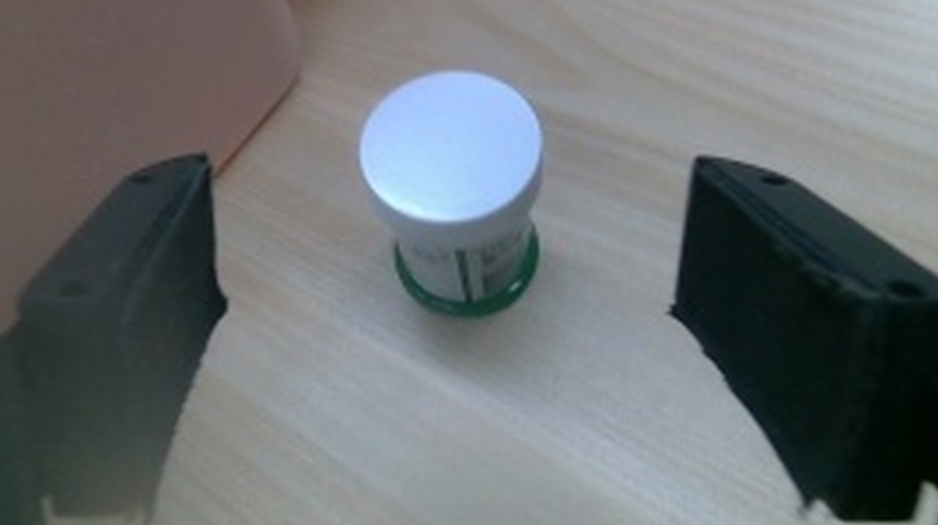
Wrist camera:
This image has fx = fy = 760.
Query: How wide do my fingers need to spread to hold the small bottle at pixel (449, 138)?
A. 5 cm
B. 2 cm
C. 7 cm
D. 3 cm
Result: D. 3 cm
